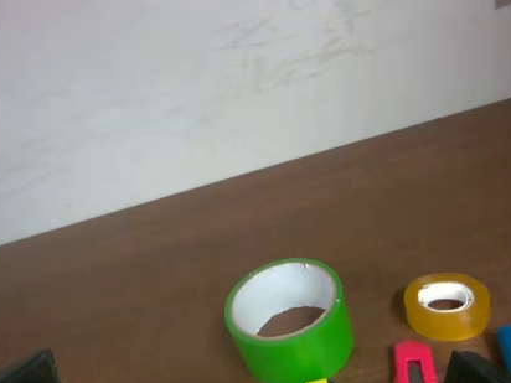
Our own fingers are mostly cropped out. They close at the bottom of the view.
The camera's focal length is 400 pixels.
how much further does the gripper need to advance to be level with the wide green tape roll at (293, 358)

135 mm

Estimate the distance between the camera and the small yellow tape roll at (455, 324).

276 mm

Need the left-right offset of the wide green tape roll at (293, 358) wrt the fingertips.

Right: 24 mm

Find the left/right offset of the small yellow tape roll at (455, 324) relative to the tips of the gripper.

Right: 137 mm

